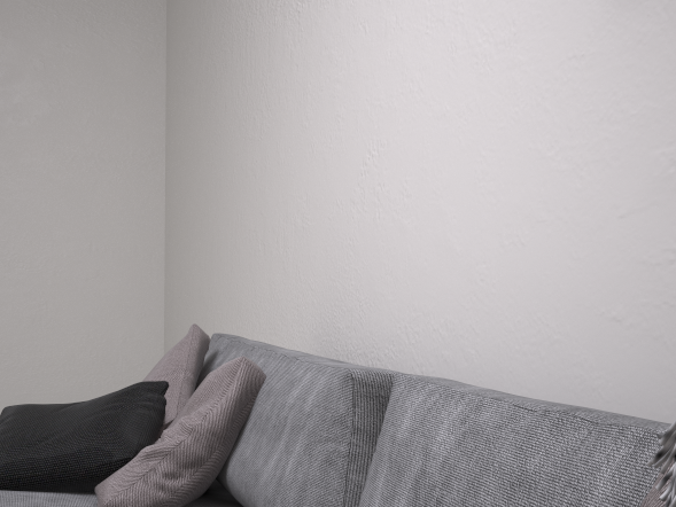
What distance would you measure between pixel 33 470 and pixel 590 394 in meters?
1.14

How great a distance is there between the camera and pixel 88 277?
5.93 metres

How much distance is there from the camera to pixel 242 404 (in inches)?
76.2

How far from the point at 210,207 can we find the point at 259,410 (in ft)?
9.05

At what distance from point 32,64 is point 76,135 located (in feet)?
1.51

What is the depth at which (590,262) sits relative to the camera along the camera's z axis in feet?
4.84

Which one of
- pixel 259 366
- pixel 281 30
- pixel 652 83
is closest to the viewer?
pixel 652 83

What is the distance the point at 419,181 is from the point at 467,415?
3.43 feet

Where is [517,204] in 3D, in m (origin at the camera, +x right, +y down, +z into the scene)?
(0.30, -0.08, 1.70)

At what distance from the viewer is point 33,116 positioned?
589 centimetres

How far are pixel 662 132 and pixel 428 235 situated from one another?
795 mm

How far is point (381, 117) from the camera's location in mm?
2373

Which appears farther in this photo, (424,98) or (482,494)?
(424,98)

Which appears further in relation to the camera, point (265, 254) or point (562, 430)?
point (265, 254)

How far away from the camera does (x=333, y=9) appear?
2.77m

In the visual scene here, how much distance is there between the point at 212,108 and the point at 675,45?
3408 millimetres

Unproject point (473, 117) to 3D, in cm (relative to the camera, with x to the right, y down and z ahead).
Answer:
(25, -25, 188)

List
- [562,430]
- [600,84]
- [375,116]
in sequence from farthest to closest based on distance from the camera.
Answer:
[375,116]
[600,84]
[562,430]

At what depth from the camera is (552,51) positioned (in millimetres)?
1608

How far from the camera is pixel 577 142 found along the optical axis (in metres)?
1.52

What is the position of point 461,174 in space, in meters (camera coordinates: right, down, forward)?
(0.23, -0.15, 1.92)

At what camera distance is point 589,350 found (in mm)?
1469

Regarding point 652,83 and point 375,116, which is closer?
point 652,83
